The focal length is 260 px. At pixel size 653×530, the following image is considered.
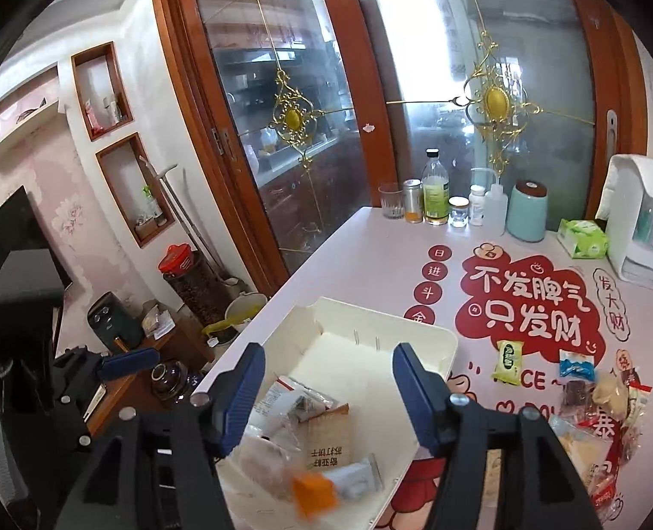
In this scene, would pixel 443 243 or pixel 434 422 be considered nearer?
pixel 434 422

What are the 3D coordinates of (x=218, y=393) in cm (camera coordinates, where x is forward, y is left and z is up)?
(7.7, 3.7, -4.3)

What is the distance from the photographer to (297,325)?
0.400 meters

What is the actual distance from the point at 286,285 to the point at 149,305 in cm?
115.0

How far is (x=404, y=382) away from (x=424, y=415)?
0.023m

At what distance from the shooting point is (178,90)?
0.828 meters

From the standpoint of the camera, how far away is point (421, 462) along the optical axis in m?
0.237

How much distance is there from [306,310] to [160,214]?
4.533 feet

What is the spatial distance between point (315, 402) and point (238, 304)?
124.5cm

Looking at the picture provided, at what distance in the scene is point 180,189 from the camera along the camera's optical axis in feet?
4.149

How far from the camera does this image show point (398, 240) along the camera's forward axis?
24.77 inches

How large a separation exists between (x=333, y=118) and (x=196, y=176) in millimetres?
787

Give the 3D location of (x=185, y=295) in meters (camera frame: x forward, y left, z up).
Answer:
(1.251, 0.750, -0.154)

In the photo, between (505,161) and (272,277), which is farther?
(272,277)

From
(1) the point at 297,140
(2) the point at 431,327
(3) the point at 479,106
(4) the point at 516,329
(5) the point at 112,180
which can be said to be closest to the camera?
(2) the point at 431,327

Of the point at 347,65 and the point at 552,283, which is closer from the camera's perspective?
the point at 552,283

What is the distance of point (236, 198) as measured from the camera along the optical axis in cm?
115.9

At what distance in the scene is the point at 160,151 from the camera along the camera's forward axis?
1.154 metres

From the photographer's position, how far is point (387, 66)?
0.535 meters

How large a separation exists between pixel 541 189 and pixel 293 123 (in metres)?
0.778

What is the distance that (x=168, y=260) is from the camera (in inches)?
46.12

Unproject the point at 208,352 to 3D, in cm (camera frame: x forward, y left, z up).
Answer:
(131.5, 66.7, -48.8)

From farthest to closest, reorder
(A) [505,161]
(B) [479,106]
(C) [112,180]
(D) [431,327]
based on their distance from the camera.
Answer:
(C) [112,180], (A) [505,161], (B) [479,106], (D) [431,327]
